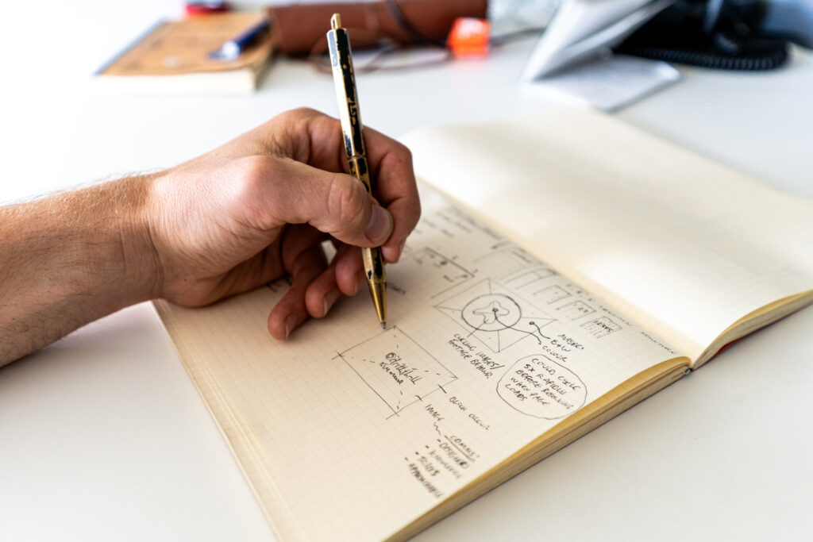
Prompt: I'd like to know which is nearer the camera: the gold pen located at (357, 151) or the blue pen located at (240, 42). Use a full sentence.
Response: Out of the gold pen located at (357, 151) and the blue pen located at (240, 42), closest to the camera is the gold pen.

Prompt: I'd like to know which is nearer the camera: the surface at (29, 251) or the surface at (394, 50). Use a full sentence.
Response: Out of the surface at (29, 251) and the surface at (394, 50), closest to the camera is the surface at (29, 251).

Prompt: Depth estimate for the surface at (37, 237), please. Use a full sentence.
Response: The surface at (37, 237) is at a depth of 0.37 m.

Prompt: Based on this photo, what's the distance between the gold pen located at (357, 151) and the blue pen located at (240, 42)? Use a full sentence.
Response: A straight line from the gold pen located at (357, 151) to the blue pen located at (240, 42) would be 0.32 m long.

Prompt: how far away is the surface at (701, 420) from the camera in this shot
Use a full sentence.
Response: Measured from the camera, the surface at (701, 420) is 0.33 m away.

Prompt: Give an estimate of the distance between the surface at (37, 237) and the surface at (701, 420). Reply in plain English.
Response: Straight-line distance, the surface at (37, 237) to the surface at (701, 420): 0.30 m.

